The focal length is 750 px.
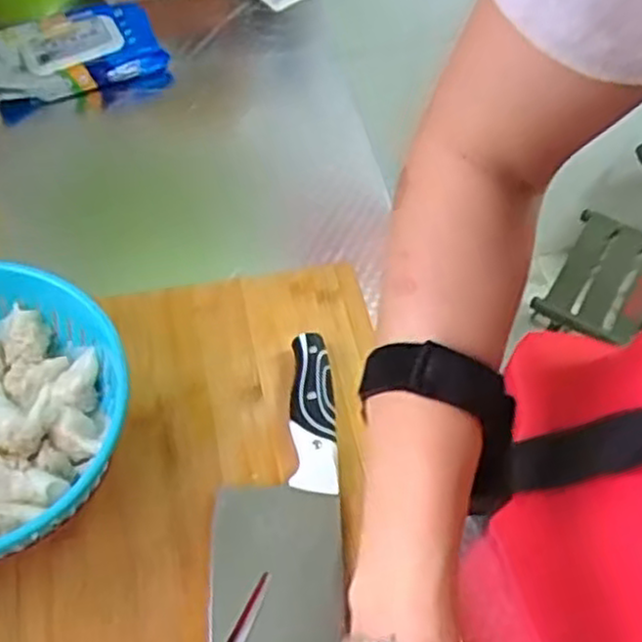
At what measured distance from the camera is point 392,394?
1.065 feet

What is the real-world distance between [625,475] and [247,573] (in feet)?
0.879

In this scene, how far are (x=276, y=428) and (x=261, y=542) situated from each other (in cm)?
9.3

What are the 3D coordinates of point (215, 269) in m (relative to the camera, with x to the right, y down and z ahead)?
(-0.133, -0.063, 0.959)

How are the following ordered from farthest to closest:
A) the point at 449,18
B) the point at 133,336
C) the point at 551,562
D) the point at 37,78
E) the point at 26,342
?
the point at 449,18
the point at 37,78
the point at 133,336
the point at 26,342
the point at 551,562

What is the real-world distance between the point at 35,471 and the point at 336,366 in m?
0.228

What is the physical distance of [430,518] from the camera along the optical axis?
302 mm

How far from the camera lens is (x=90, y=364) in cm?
53.4

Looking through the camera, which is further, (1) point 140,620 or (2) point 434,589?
(1) point 140,620

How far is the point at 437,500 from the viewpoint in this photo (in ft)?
0.994

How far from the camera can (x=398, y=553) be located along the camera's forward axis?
0.996ft

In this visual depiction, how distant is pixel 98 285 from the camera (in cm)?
91.8

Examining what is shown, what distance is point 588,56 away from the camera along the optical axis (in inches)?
9.37

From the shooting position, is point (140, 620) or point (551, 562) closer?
point (551, 562)

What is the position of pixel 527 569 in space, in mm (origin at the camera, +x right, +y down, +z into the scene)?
(122, 147, 433)

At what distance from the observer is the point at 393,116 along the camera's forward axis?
127.7cm

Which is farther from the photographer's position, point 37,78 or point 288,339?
point 37,78

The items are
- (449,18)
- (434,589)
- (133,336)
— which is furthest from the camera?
(449,18)

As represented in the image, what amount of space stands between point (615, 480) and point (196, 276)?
693mm

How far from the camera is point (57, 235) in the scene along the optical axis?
0.870 metres

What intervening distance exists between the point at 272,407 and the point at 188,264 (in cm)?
41.1

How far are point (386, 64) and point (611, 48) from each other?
39.52 inches

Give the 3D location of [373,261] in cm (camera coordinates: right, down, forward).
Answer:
(4.8, -5.2, 68.5)
